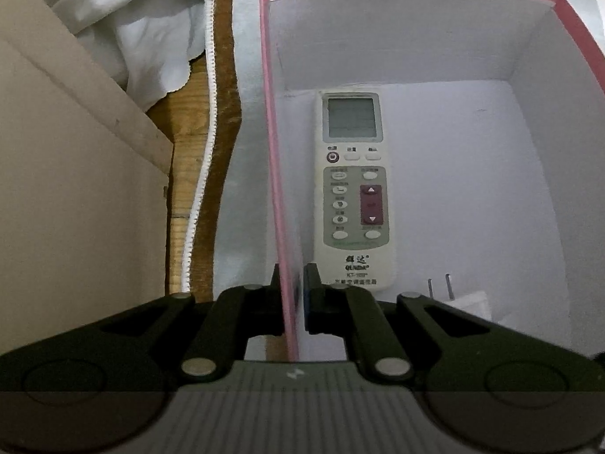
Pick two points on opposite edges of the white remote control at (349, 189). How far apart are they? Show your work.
Real size ≈ 4.6 cm
Opposite edges: (315, 190), (389, 188)
Size in pixels = √((389 - 315)² + (190 - 188)²) = 74 px
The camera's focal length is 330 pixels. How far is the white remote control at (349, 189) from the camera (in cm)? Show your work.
Distance = focal length × real size / size in pixels = 330 × 4.6 / 74 = 20.5 cm
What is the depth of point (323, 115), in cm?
22.3
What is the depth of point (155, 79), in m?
0.249
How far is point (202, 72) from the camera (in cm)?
27.3
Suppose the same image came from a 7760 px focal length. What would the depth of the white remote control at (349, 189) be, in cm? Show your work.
Distance = focal length × real size / size in pixels = 7760 × 4.6 / 74 = 482.4 cm
